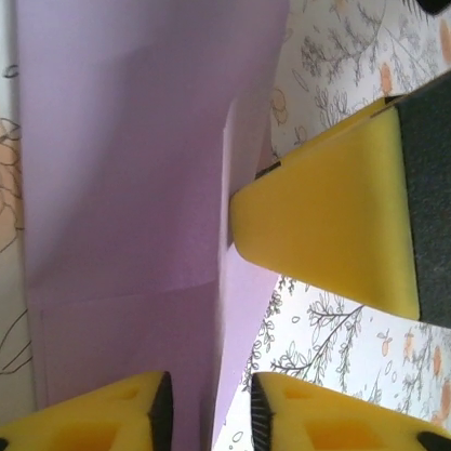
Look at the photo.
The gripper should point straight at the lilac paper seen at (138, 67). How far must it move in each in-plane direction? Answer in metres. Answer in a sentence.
Move 0.019 m to the left and 0.064 m up.

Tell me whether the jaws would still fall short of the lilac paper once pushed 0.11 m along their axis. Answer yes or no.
no

